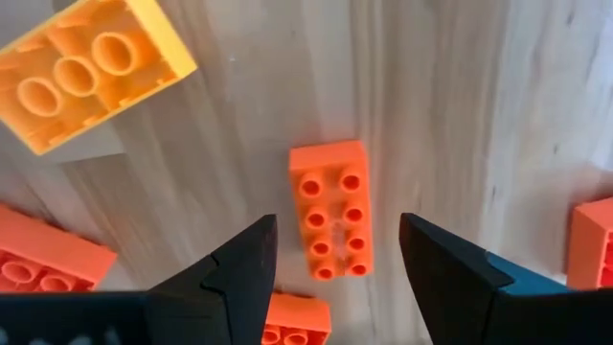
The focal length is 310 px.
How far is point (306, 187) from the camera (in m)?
0.129
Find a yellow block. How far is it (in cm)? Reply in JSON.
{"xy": [91, 71], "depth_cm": 10.0}
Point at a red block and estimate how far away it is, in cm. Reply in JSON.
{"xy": [329, 195], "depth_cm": 13.1}
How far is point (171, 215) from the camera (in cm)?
15.5
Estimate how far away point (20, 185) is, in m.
0.143
